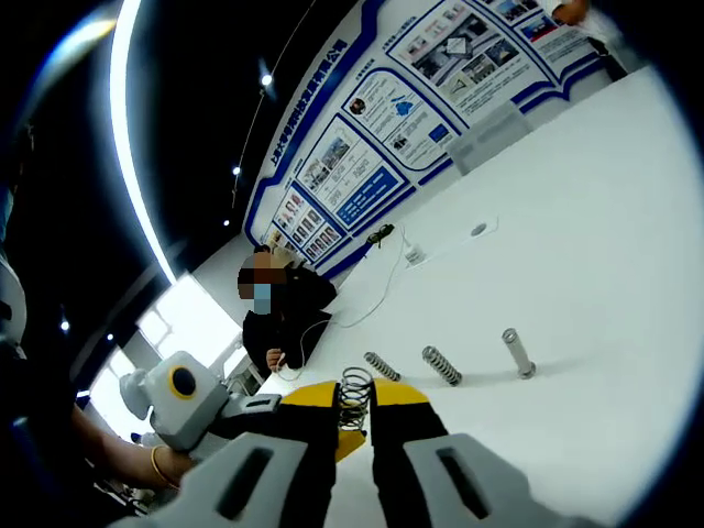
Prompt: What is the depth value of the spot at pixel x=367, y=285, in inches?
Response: That's 28.5 in.

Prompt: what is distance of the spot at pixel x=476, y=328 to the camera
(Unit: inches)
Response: Depth: 9.5 in.

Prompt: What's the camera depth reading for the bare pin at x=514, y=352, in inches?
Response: Close to 5.3 in.

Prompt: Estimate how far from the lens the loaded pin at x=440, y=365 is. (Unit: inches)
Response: That's 7.8 in.

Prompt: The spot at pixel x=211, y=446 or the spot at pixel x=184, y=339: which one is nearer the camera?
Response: Going with the spot at pixel x=211, y=446.

